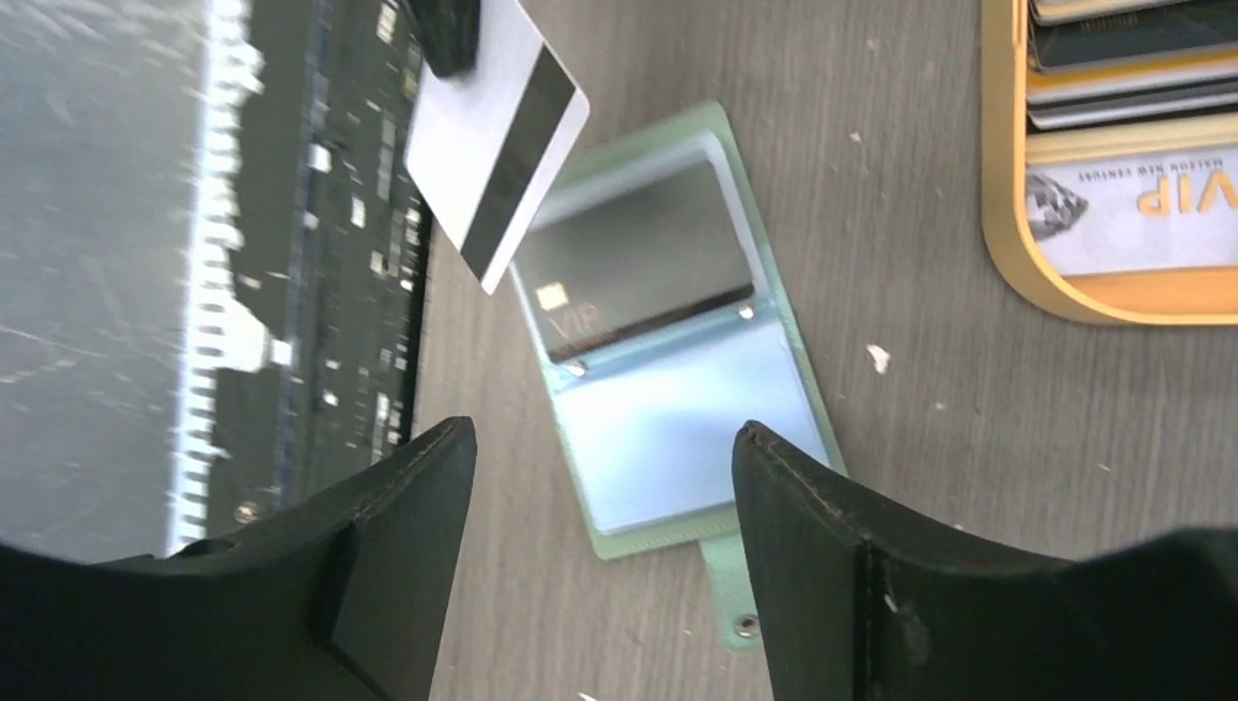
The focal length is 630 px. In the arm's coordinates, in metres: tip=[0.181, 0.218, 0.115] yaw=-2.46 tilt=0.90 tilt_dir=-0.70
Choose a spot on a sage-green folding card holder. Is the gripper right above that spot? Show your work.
Sage-green folding card holder: pixel (663, 329)
Where the gripper would land: (658, 405)
Offset right in the picture: about 0.002 m
Offset up in the picture: about 0.029 m
Picture right, in the arm's axes = (cos(yaw), sin(yaw)) = (cos(-2.46), sin(-2.46)) = (-0.777, -0.630)
Picture up, in the arm's axes = (-sin(yaw), cos(yaw)) = (0.630, -0.777)
Move = offset right * picture right + offset up * picture up = 0.002 * (-0.777, -0.630) + 0.029 * (0.630, -0.777) = (0.017, -0.024) m
Target = tip + move = (0.181, 0.218) + (0.017, -0.024) = (0.198, 0.194) m
Distance to move = sqrt(0.017^2 + (-0.024)^2) = 0.029 m
Lined up (within 0.02 m)? 0.029 >= 0.02, so no
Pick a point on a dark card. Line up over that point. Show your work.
Dark card: pixel (1067, 51)
Where the gripper would land: (658, 405)
Offset right in the picture: about 0.130 m
Offset up in the picture: about 0.112 m
Picture right, in the arm's axes = (cos(yaw), sin(yaw)) = (cos(-2.46), sin(-2.46)) = (-0.777, -0.630)
Picture up, in the arm's axes = (-sin(yaw), cos(yaw)) = (0.630, -0.777)
Move = offset right * picture right + offset up * picture up = 0.130 * (-0.777, -0.630) + 0.112 * (0.630, -0.777) = (-0.030, -0.169) m
Target = tip + move = (0.181, 0.218) + (-0.030, -0.169) = (0.151, 0.049) m
Distance to move = sqrt((-0.030)^2 + (-0.169)^2) = 0.172 m
Lined up to begin with (within 0.02 m)? 0.172 >= 0.02, so no
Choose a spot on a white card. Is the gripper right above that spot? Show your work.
White card: pixel (501, 116)
Where the gripper would land: (658, 405)
Offset right in the picture: about -0.025 m
Offset up in the picture: about 0.077 m
Picture right, in the arm's axes = (cos(yaw), sin(yaw)) = (cos(-2.46), sin(-2.46)) = (-0.777, -0.630)
Picture up, in the arm's axes = (-sin(yaw), cos(yaw)) = (0.630, -0.777)
Move = offset right * picture right + offset up * picture up = -0.025 * (-0.777, -0.630) + 0.077 * (0.630, -0.777) = (0.068, -0.044) m
Target = tip + move = (0.181, 0.218) + (0.068, -0.044) = (0.249, 0.174) m
Distance to move = sqrt(0.068^2 + (-0.044)^2) = 0.081 m
Lined up (within 0.02 m)? 0.081 >= 0.02, so no
